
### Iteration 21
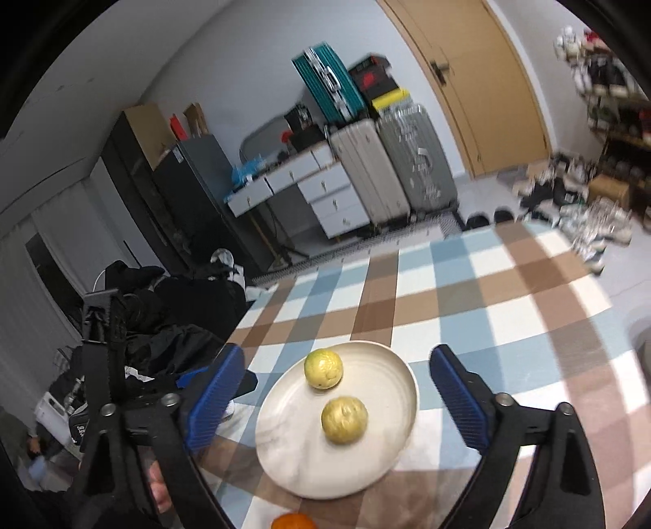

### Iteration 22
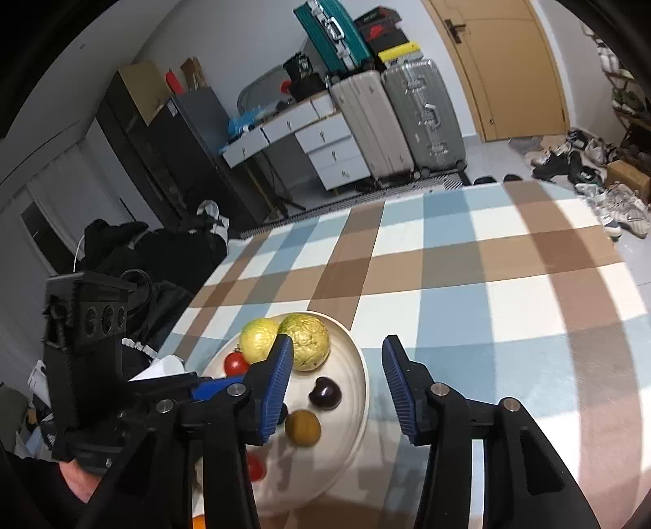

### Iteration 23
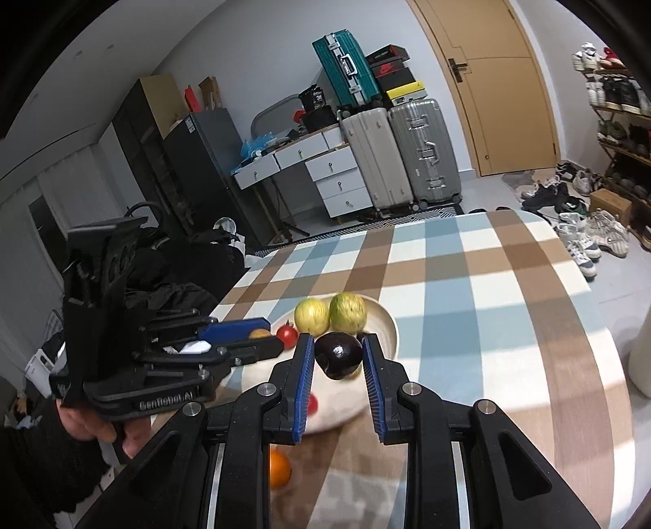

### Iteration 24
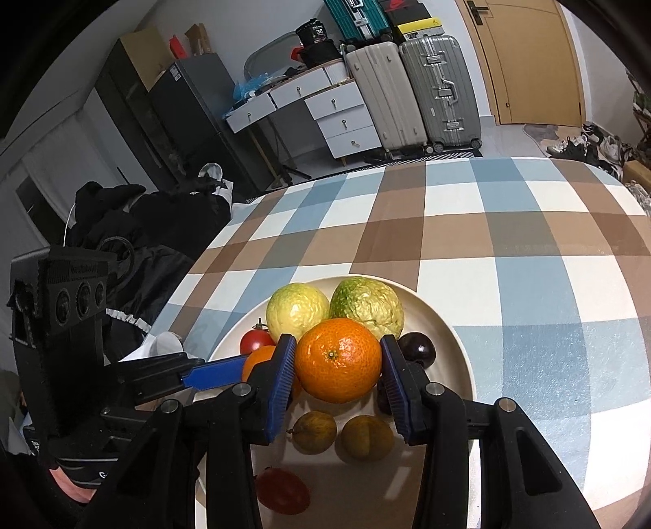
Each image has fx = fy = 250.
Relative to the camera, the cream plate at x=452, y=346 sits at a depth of 13.1cm.
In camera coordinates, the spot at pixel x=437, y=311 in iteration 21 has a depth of 33.2cm.
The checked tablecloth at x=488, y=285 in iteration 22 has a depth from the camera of 20.8cm.
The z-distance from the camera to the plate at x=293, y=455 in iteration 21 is 23.9cm.
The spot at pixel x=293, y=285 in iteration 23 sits 50.3cm from the camera.
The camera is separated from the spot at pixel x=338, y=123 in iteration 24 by 155.9cm.
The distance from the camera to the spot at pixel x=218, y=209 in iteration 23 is 211.5cm.
